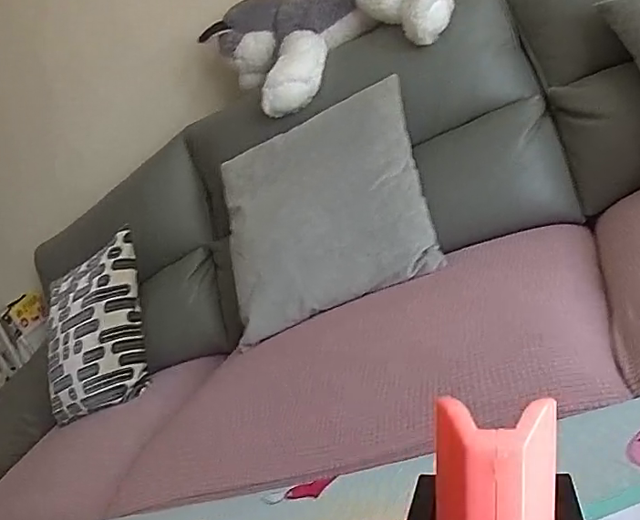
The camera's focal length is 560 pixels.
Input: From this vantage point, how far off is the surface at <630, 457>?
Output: Estimated at 31.3 centimeters.
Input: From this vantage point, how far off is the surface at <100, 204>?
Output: Estimated at 151.1 centimeters.
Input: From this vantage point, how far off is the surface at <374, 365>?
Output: Estimated at 67.8 centimeters.
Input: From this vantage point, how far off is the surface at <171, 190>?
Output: Estimated at 136.6 centimeters.
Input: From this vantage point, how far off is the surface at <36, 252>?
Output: Estimated at 174.5 centimeters.
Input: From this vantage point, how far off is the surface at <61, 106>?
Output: Estimated at 166.3 centimeters.
